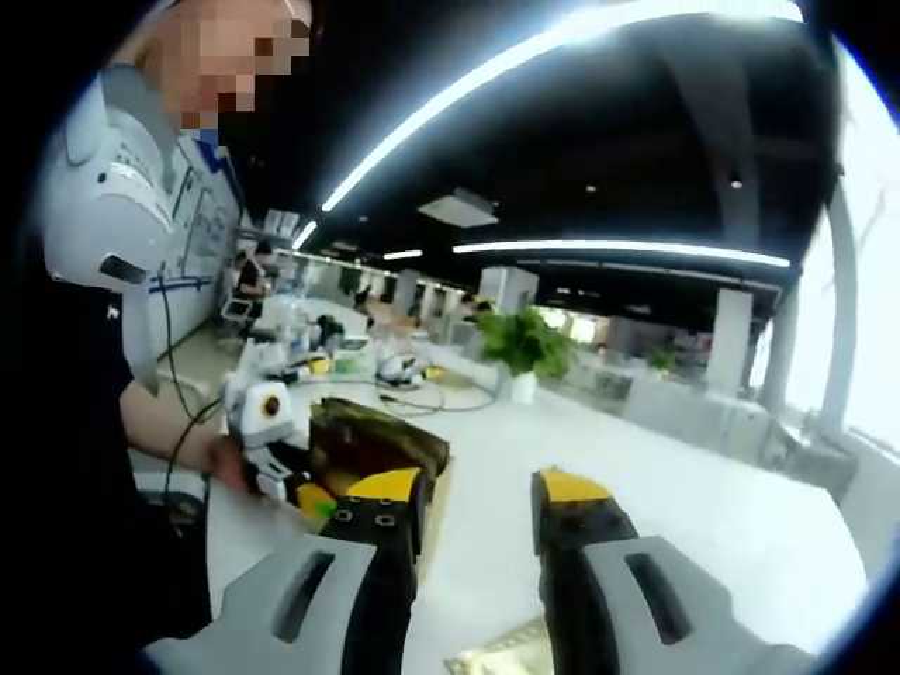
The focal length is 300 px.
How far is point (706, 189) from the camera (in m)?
1.961
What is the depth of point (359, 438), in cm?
20.4
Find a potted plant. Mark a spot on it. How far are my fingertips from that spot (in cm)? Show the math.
Where the fingertips would meet: pixel (496, 460), depth ≈ 12.8 cm
Potted plant: pixel (521, 341), depth ≈ 93.1 cm
Ahead = object depth − fingertip depth = 93.1 − 12.8 = 80.3 cm
Right of the fingertips ≈ 14.3 cm
Down from the fingertips ≈ -4.8 cm
Total distance = √(ahead² + right² + down²) = √(80.3² + 14.3² + (-4.8)²) = 81.7 cm
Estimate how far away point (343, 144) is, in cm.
279.9
